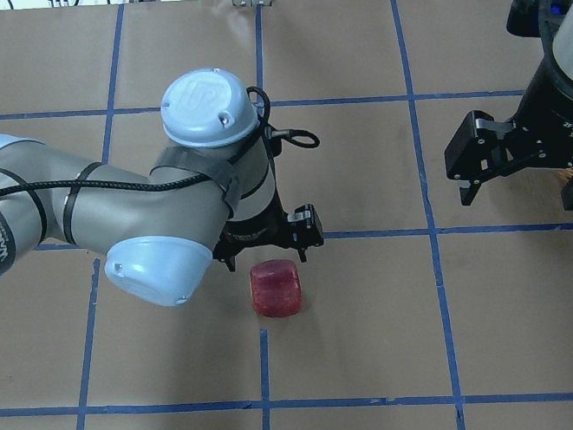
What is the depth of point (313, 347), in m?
0.811
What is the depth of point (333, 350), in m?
0.808
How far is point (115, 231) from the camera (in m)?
0.481
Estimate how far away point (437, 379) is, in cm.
78.7
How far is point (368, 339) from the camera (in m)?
0.813
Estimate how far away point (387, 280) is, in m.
0.845
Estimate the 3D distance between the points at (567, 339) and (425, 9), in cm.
59.4
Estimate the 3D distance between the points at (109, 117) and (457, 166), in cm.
64.3
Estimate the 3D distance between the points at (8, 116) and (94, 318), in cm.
39.2
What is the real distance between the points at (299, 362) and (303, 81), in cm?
46.7
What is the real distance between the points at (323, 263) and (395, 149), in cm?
22.4
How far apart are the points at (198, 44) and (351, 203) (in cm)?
39.5
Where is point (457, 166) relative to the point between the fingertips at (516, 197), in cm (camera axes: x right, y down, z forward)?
-7.3, -2.1, -5.3
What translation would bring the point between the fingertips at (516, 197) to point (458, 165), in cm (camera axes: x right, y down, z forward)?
-7.3, -2.2, -5.5
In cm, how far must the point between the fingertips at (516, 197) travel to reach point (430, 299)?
29.6
